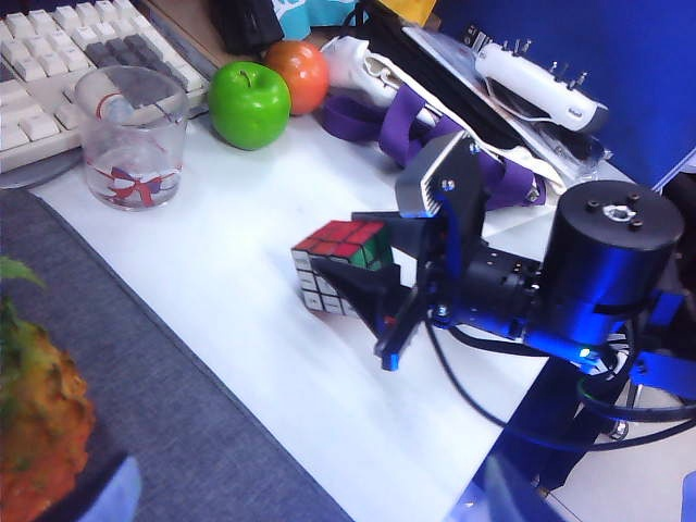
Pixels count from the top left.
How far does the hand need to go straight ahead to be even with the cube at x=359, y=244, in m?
Approx. 0.263 meters.

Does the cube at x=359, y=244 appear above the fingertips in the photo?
Yes.

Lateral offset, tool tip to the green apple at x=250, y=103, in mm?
Left by 94 millimeters.

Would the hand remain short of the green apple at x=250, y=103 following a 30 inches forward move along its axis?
No.

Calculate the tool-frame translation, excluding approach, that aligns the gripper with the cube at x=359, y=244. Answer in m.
Right by 0.008 meters / down by 0.086 meters.

